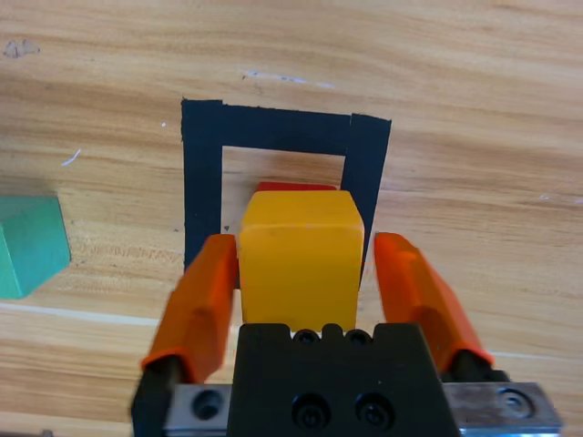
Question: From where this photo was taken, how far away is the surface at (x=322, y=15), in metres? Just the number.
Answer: 0.158

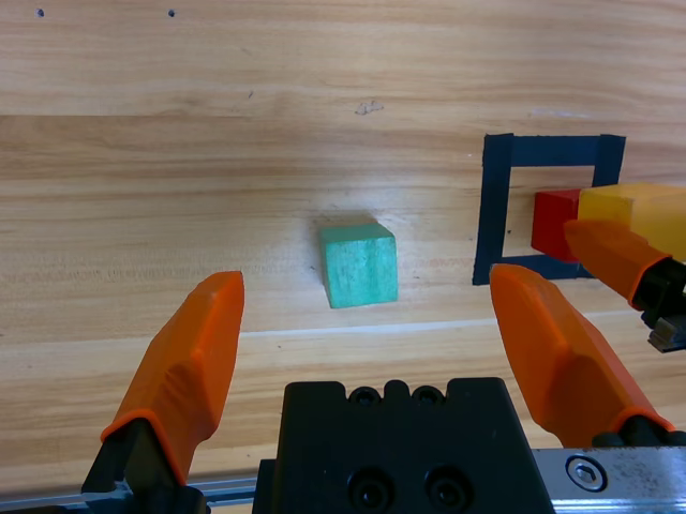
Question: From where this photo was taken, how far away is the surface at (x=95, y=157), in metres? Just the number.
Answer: 0.245

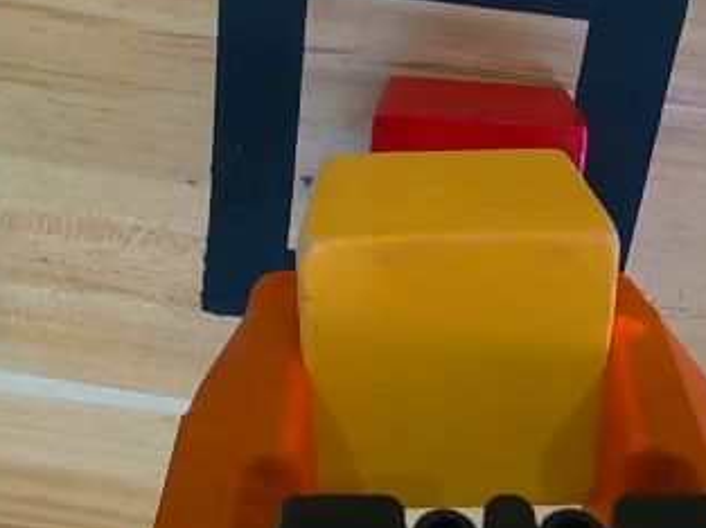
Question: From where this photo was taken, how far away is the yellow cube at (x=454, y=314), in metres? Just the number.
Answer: 0.114

